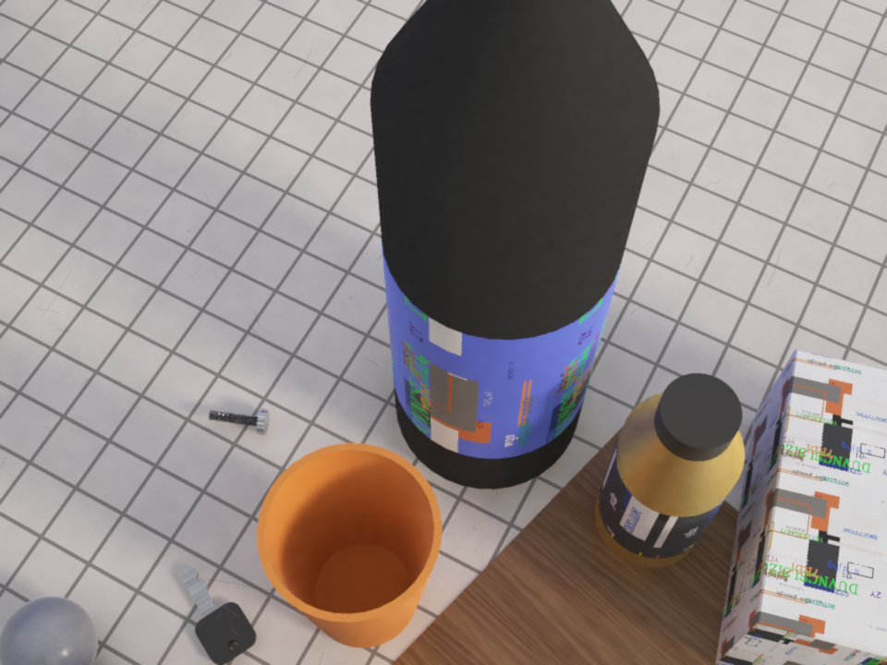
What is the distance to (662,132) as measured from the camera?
638 mm

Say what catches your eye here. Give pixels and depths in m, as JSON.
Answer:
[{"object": "bottle", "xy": [671, 471], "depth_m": 0.444}, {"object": "key", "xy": [218, 622], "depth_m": 0.515}]

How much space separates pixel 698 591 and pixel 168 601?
0.771 feet

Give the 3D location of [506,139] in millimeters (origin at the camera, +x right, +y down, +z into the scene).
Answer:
(17, -53, 324)

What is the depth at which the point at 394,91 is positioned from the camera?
1.126 feet

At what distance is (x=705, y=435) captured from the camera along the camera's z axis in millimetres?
427

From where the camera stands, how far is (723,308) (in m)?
0.590

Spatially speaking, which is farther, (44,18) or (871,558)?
(44,18)

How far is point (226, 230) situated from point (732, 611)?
1.016ft

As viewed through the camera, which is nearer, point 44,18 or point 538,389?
point 538,389

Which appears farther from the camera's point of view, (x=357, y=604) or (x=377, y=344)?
(x=377, y=344)

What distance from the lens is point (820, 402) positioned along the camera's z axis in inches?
19.02

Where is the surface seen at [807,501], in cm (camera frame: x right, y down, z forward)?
(14.3, 6.7, 46.4)

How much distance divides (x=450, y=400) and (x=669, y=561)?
0.445 feet

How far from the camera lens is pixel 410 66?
335 mm

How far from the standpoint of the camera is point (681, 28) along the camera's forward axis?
0.671 meters

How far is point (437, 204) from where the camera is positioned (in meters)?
0.344

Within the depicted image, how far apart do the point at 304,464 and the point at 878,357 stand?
0.296m
